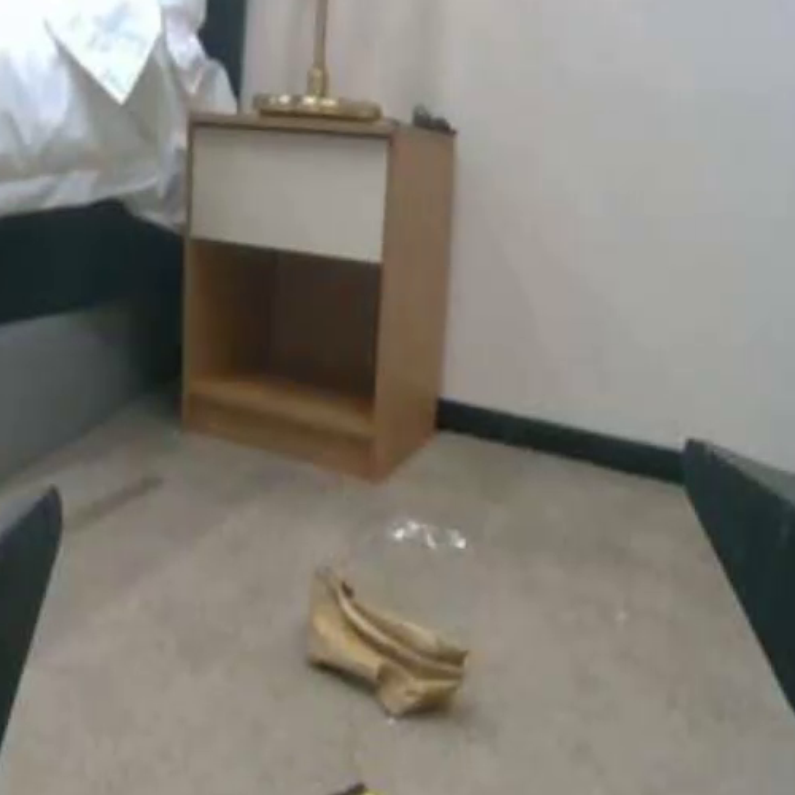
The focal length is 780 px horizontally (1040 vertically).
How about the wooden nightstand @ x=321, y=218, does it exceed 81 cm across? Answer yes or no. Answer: No.
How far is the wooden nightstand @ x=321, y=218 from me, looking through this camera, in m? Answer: 1.275
